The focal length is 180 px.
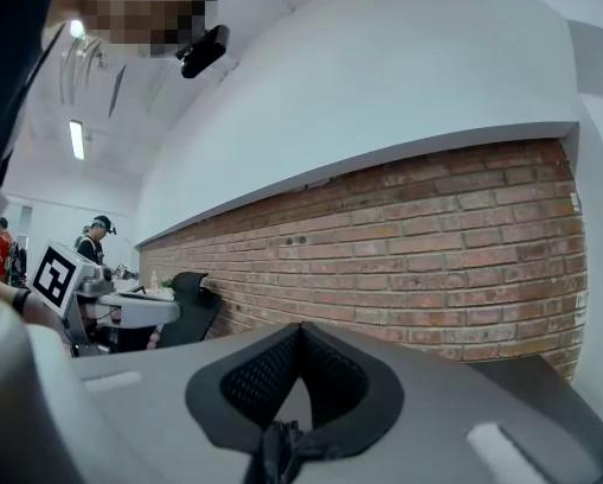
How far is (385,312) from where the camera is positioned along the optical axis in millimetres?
539

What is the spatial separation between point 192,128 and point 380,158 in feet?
6.152

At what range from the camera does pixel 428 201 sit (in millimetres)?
485

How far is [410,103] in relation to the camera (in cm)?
39.5

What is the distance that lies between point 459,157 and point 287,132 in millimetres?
646

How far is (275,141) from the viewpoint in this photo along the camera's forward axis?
0.703 m

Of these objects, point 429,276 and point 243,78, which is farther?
point 243,78

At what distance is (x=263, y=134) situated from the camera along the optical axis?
0.757 meters

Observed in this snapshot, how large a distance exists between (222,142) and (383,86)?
3.172 ft

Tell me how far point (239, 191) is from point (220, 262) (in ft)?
1.731

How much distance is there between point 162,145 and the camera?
93.93 inches

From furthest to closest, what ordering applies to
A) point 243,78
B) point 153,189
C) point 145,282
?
point 145,282 → point 153,189 → point 243,78

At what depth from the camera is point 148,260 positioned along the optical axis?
259.5cm

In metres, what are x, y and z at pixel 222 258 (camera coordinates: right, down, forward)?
(-0.514, 0.107, 1.099)

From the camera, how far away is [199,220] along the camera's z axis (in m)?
1.208

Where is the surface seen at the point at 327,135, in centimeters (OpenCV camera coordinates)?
(9.1, -36.8, 55.6)

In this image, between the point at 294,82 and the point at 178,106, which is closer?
the point at 294,82

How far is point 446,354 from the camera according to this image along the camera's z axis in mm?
411

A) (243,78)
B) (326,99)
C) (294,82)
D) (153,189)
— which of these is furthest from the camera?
(153,189)

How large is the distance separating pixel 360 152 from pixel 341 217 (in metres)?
0.247

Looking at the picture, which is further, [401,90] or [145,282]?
[145,282]

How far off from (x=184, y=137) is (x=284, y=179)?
1.801 m

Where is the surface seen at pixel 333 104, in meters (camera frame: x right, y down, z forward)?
(0.118, -0.502, 0.548)
